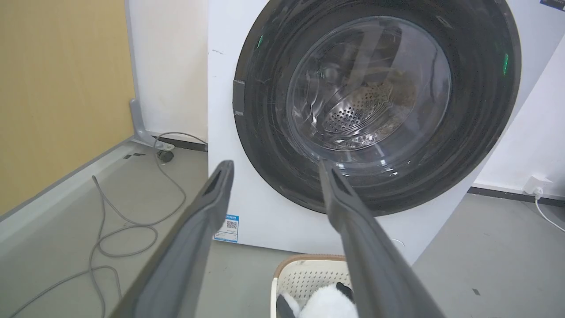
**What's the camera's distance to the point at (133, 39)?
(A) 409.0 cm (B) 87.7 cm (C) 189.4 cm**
B

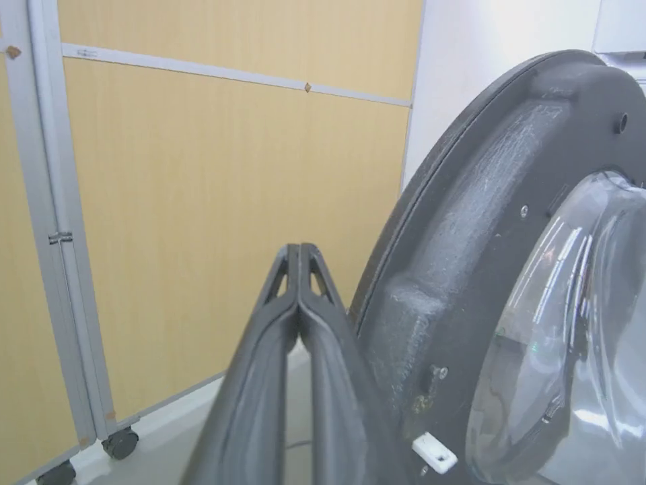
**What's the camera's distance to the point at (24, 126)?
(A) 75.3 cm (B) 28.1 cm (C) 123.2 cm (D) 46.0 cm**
D

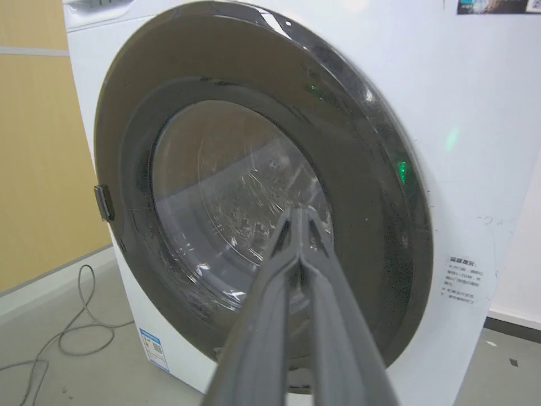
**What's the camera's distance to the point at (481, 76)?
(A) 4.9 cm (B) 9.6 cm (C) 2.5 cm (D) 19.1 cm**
D

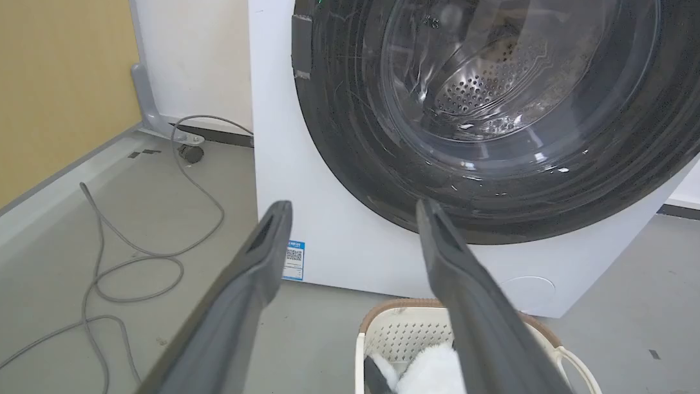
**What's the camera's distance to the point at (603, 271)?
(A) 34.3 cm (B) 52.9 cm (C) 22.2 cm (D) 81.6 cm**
B

